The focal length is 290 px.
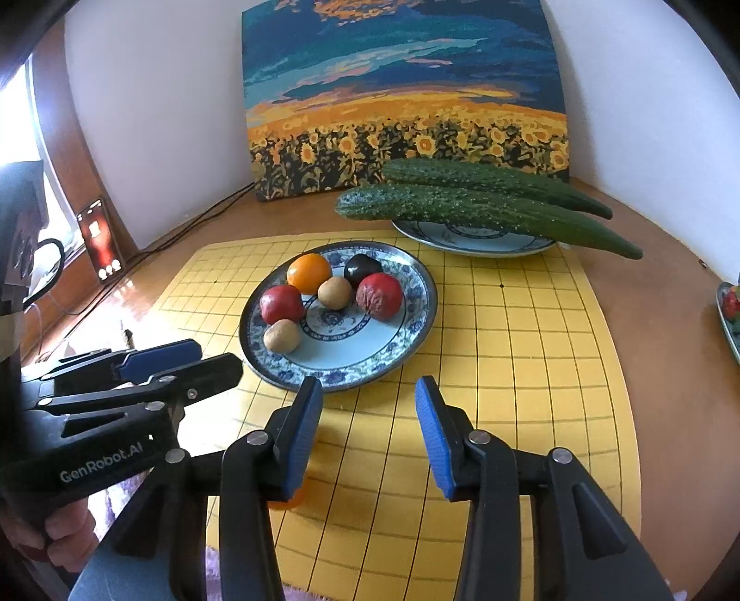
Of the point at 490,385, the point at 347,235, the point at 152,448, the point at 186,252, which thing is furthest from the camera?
the point at 186,252

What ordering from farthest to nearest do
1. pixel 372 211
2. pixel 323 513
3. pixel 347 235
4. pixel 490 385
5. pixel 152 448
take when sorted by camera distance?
1. pixel 347 235
2. pixel 372 211
3. pixel 490 385
4. pixel 323 513
5. pixel 152 448

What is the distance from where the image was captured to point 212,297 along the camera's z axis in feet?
0.862

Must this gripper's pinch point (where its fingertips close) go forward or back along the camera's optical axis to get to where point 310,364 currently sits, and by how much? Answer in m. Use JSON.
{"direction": "forward", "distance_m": 0.055}

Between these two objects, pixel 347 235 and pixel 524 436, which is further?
pixel 347 235

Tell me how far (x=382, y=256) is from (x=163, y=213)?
1.600 feet

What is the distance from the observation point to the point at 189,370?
0.112m

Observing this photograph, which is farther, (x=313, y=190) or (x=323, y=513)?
(x=313, y=190)

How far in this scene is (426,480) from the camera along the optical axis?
0.416ft

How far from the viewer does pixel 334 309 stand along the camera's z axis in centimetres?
21.5

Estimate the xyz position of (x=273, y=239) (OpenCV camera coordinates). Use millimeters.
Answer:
(-117, -84, 319)

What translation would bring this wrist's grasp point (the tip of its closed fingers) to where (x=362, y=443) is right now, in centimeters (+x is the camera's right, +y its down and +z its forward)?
(-0.6, 3.8, 1.7)

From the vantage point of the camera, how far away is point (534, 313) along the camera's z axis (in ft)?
0.616

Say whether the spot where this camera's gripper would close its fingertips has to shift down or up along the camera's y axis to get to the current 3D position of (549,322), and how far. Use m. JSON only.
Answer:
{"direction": "up", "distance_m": 0.027}

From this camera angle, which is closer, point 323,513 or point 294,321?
point 323,513

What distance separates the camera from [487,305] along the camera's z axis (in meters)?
0.200

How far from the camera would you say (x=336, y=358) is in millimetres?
185

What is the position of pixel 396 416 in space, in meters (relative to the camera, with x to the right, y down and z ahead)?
(0.014, 0.061, 0.155)

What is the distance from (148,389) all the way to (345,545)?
117 millimetres

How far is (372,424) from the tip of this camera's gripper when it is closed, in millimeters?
38

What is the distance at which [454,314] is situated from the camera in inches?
7.86

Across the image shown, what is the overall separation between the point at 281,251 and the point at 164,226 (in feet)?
1.214

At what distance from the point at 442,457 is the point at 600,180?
0.504m

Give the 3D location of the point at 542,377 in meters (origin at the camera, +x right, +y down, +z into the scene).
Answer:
(0.107, 0.043, 0.153)

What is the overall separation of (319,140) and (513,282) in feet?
1.098

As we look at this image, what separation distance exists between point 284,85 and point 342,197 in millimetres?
271

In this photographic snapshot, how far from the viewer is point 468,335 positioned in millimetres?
186
